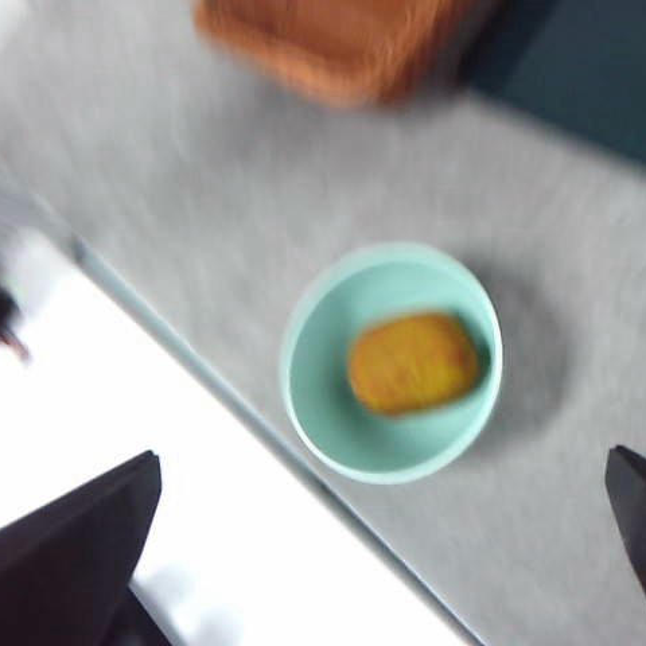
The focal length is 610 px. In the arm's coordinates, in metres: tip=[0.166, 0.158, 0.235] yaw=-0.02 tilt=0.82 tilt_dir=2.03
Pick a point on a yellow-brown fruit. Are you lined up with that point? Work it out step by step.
Yellow-brown fruit: pixel (413, 361)
Going straight down, the gripper lands at: (568, 509)
Gap right in the image ≈ -0.060 m
Gap up in the image ≈ 0.069 m
Image right, in the arm's axes = (cos(yaw), sin(yaw)) = (cos(-0.02), sin(-0.02)) = (1.000, -0.020)
Image up, in the arm's axes = (-sin(yaw), cos(yaw)) = (0.020, 1.000)
Move = gap right × image right + gap up × image up = -0.060 × (1.000, -0.020) + 0.069 × (0.020, 1.000) = (-0.059, 0.070) m
Target = tip + move = (0.166, 0.158) + (-0.059, 0.070) = (0.107, 0.228) m
Distance to move = √((-0.059)² + 0.070²) = 0.092 m
Lined up (within 0.02 m)? 0.092 ≥ 0.02, so no
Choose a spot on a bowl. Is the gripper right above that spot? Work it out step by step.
Bowl: pixel (326, 417)
Going straight down, the gripper lands at: (568, 509)
Gap right in the image ≈ -0.116 m
Gap up in the image ≈ 0.046 m
Image right, in the arm's axes = (cos(yaw), sin(yaw)) = (cos(-0.02), sin(-0.02)) = (1.000, -0.020)
Image up, in the arm's axes = (-sin(yaw), cos(yaw)) = (0.020, 1.000)
Move = gap right × image right + gap up × image up = -0.116 × (1.000, -0.020) + 0.046 × (0.020, 1.000) = (-0.115, 0.048) m
Target = tip + move = (0.166, 0.158) + (-0.115, 0.048) = (0.051, 0.206) m
Distance to move = √((-0.115)² + 0.048²) = 0.125 m
Lined up (within 0.02 m)? 0.125 ≥ 0.02, so no
